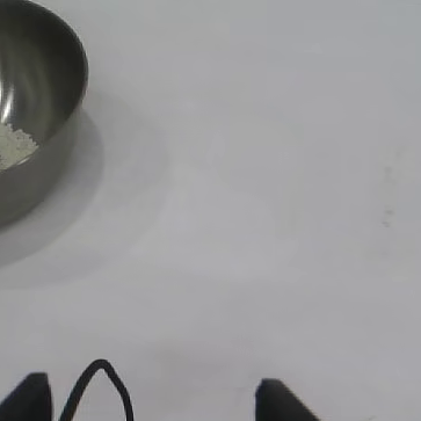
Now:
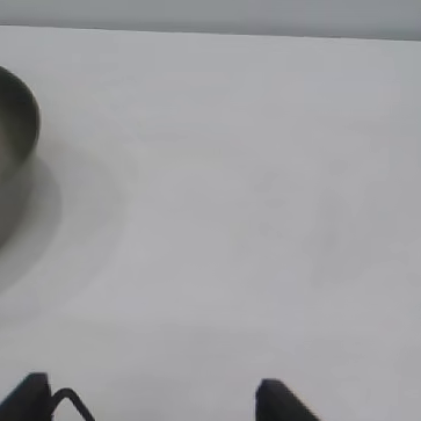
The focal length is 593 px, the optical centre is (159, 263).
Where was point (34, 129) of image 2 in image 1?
[80, 81]
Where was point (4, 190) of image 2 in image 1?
[46, 146]
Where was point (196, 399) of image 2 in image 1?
[233, 375]
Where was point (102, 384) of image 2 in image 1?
[137, 352]
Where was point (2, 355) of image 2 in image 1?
[38, 314]
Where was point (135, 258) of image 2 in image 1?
[177, 222]
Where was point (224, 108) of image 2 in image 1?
[281, 66]
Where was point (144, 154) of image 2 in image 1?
[193, 112]
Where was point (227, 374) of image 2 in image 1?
[267, 351]
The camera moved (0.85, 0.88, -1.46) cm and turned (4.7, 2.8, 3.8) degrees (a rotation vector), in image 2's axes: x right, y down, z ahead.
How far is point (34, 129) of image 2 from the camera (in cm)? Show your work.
Same point in image 1: (80, 81)
Lens distortion: small
With the camera's turn undone = (80, 81) rotated by (-4.7, -2.8, -3.8) degrees = (42, 138)
Parallax in y = 138 - 129 = 9 px, too small to triangulate
Depth ~ 40.1 cm
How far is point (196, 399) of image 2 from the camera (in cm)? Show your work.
Same point in image 1: (233, 375)
Lens distortion: small
With the camera's turn undone = (233, 375) rotated by (-4.7, -2.8, -3.8) degrees = (214, 421)
Parallax in y = 421 - 399 = 22 px
Pixels from centre = 421 - 263 = 158 px
Depth = (focal length * move down - pixels from centre * move ahead) / parallax = (593 * 0.88 - 158 * (-1.46)) / 22 = (521.84 - (-230.68)) / 22 = 752.52 / 22 = 34.2 cm
